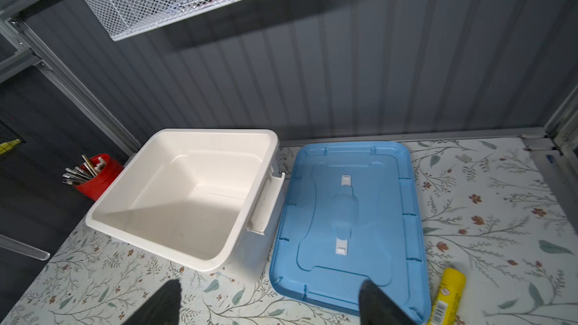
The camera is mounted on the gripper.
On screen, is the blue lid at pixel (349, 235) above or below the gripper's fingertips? above
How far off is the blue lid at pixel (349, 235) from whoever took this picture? 39.3 centimeters
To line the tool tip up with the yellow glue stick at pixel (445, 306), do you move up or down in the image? down
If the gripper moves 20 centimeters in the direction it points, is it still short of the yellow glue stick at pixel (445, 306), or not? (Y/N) N
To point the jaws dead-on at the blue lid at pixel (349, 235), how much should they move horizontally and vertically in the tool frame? 15.1 centimeters to the right and 19.1 centimeters down
